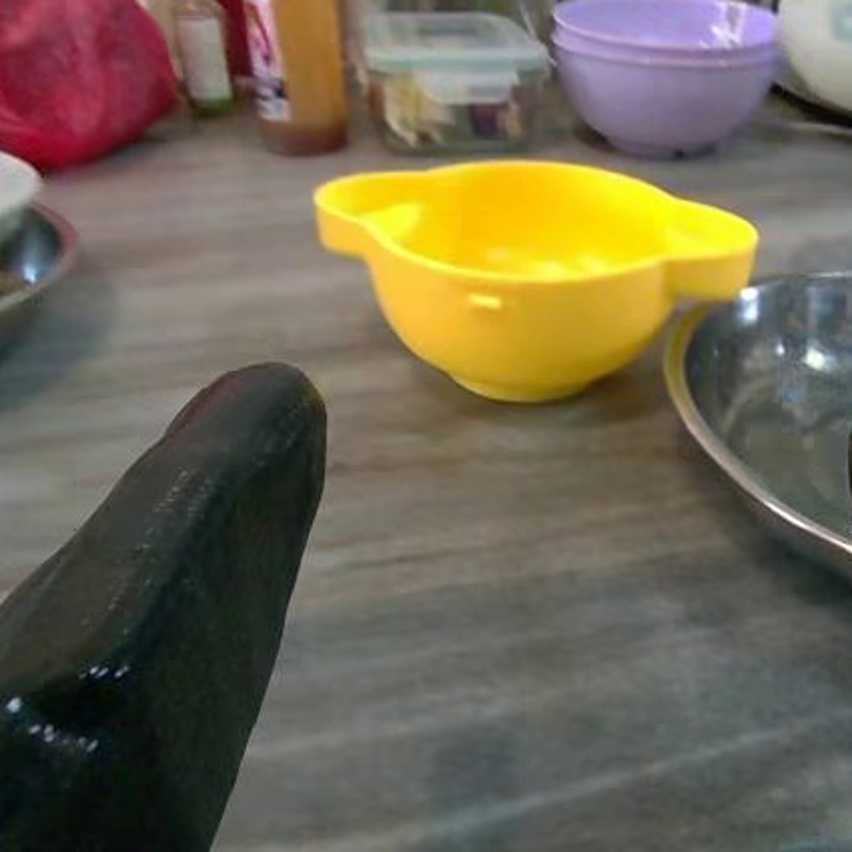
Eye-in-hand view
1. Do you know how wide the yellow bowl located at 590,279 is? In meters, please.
about 0.11 m
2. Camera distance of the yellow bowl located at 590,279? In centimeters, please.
about 22 cm
